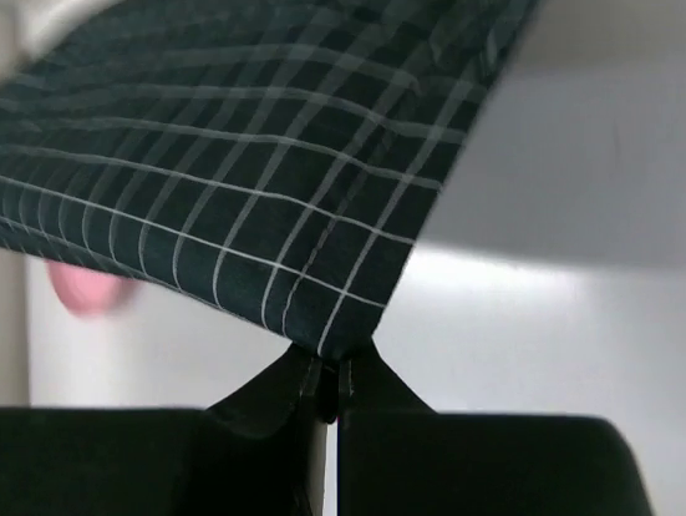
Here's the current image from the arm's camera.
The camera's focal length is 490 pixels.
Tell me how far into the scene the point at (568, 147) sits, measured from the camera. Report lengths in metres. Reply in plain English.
In this image, the depth of the point at (568, 147) is roughly 0.293 metres.
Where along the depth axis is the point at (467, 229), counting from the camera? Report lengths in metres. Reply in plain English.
The depth of the point at (467, 229) is 0.332 metres.
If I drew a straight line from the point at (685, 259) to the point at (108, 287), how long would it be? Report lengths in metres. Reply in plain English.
A string stretched from the point at (685, 259) to the point at (108, 287) would measure 0.587 metres.
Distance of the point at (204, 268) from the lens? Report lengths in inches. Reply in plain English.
The point at (204, 268) has a depth from the camera of 5.2 inches.
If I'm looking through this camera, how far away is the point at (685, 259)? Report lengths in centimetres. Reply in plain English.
The point at (685, 259) lies at roughly 25.8 centimetres from the camera.
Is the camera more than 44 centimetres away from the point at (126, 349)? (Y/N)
Y
